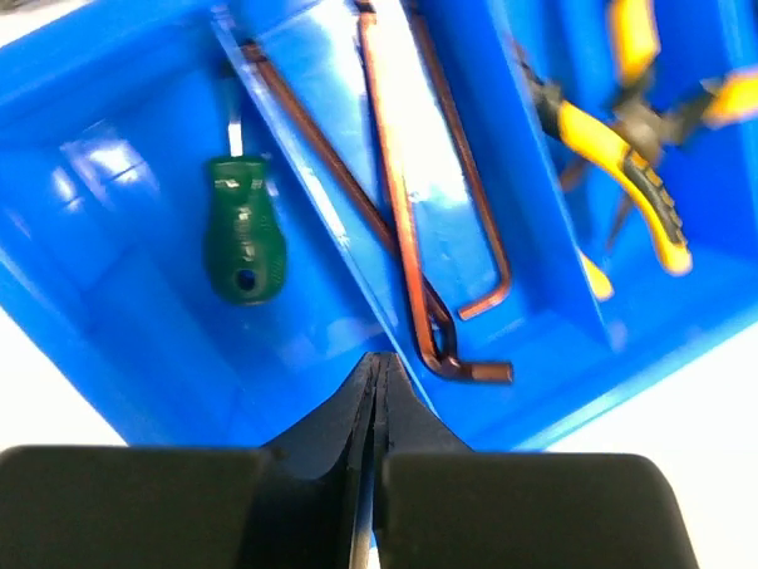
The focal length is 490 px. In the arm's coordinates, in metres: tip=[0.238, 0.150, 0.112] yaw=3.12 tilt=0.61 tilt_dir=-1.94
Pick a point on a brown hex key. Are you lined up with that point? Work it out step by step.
Brown hex key: at (442, 361)
Spot straight below the gripper: (344, 282)
Gap right in the picture ~ 0.044 m
Gap up in the picture ~ -0.035 m
Picture right, in the arm's axes = (cos(yaw), sin(yaw)) = (cos(3.12), sin(3.12)) = (-1.000, 0.022)
Picture up, in the arm's axes = (-sin(yaw), cos(yaw)) = (-0.022, -1.000)
Move = gap right * picture right + gap up * picture up = 0.044 * (-1.000, 0.022) + (-0.035) * (-0.022, -1.000) = (-0.043, 0.036) m
New position = tip + move = (0.238, 0.150) + (-0.043, 0.036) = (0.195, 0.186) m
Length of the move = sqrt((-0.043)**2 + 0.036**2) = 0.056 m
Lined up (within 0.02 m)? 0.056 >= 0.02, so no
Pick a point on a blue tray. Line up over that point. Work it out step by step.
Blue tray: at (113, 126)
Spot straight below the gripper: (344, 282)
Gap right in the picture ~ -0.090 m
Gap up in the picture ~ 0.070 m
Picture right, in the arm's axes = (cos(yaw), sin(yaw)) = (cos(3.12), sin(3.12)) = (-1.000, 0.022)
Picture up, in the arm's axes = (-sin(yaw), cos(yaw)) = (-0.022, -1.000)
Move = gap right * picture right + gap up * picture up = -0.090 * (-1.000, 0.022) + 0.070 * (-0.022, -1.000) = (0.088, -0.072) m
New position = tip + move = (0.238, 0.150) + (0.088, -0.072) = (0.326, 0.078) m
Length of the move = sqrt(0.088**2 + (-0.072)**2) = 0.114 m
Lined up already (within 0.02 m)? 0.114 >= 0.02, so no
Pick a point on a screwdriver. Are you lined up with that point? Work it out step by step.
Screwdriver: at (244, 241)
Spot straight below the gripper: (344, 282)
Gap right in the picture ~ -0.042 m
Gap up in the picture ~ 0.027 m
Picture right, in the arm's axes = (cos(yaw), sin(yaw)) = (cos(3.12), sin(3.12)) = (-1.000, 0.022)
Picture up, in the arm's axes = (-sin(yaw), cos(yaw)) = (-0.022, -1.000)
Move = gap right * picture right + gap up * picture up = -0.042 * (-1.000, 0.022) + 0.027 * (-0.022, -1.000) = (0.041, -0.028) m
New position = tip + move = (0.238, 0.150) + (0.041, -0.028) = (0.279, 0.122) m
Length of the move = sqrt(0.041**2 + (-0.028)**2) = 0.050 m
Lined up (within 0.02 m)? 0.050 >= 0.02, so no
